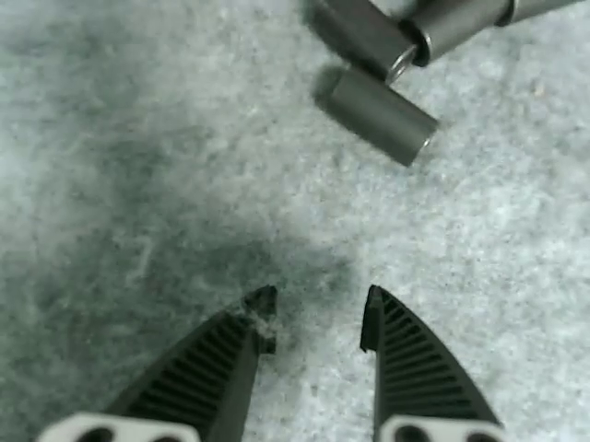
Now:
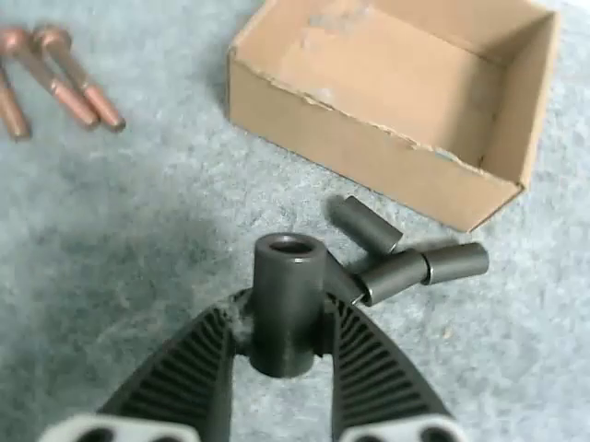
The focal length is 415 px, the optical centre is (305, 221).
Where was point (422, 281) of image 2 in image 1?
[500, 20]
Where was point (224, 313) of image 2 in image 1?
on the gripper
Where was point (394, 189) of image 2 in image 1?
out of view
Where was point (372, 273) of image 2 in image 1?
[429, 11]
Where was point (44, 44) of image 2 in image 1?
out of view
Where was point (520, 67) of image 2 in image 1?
out of view
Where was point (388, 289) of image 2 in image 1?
[452, 36]
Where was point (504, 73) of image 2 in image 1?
out of view
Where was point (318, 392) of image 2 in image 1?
[368, 184]
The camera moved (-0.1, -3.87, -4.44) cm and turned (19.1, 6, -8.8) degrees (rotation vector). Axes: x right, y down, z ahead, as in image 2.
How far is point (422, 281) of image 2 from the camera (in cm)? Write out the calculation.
Match in image 1: (500, 20)
Lens distortion: small
Without the rotation = (500, 20) rotated by (-19.1, -6, 8.8) degrees = (450, 200)
Parallax in y = 200 - 281 = -81 px
Pixels from centre = 200 - 221 = -21 px
Depth = (focal length × move down - pixels from centre × move ahead) / parallax = (415 × (-3.87) - (-21) × (-4.44)) / (-81) = (-1606.05 - 93.24) / (-81) = -1699.29 / (-81) = 21.0 cm
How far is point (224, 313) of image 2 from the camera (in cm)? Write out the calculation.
Match in image 1: it moves with the camera, so can't triangulate
Depth ≈ 10.8 cm
